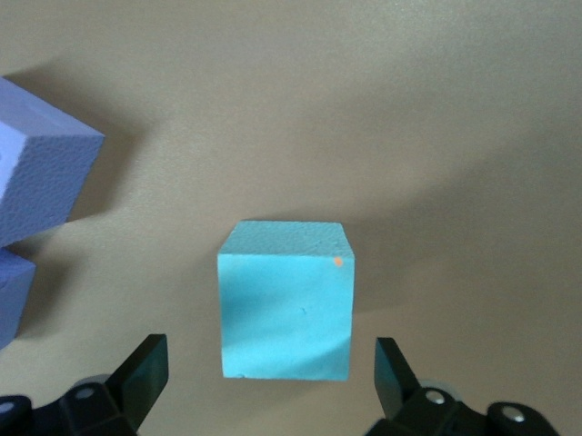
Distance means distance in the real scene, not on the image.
Q1. What's the straight distance from point 469,73 over to point 150,221?
A1. 19.5 cm

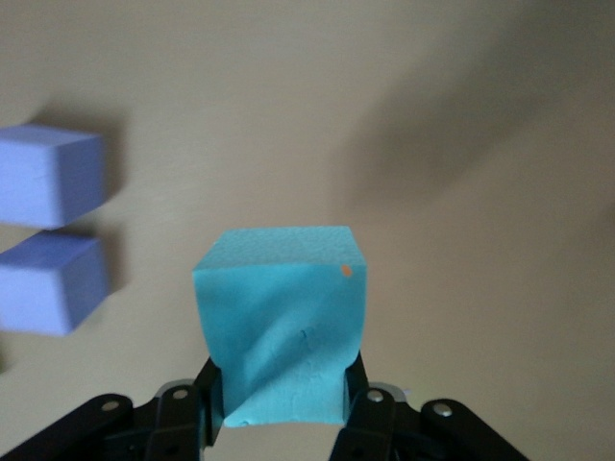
Q2. What's the straight distance from point 264,426 over to point 574,311?
A2. 33.5 cm

